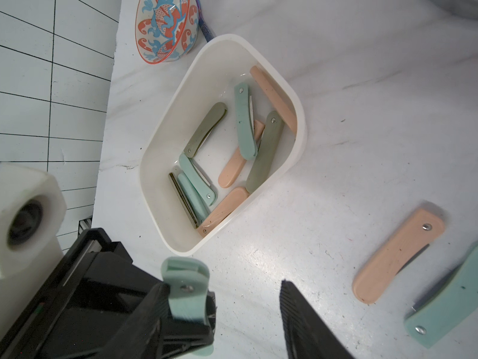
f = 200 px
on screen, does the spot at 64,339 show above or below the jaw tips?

below

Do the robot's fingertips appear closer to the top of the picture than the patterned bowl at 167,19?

no

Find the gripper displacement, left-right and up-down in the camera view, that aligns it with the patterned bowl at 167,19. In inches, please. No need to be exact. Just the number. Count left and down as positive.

(+4, -6)

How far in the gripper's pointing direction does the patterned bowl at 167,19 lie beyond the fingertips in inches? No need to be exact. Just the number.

14

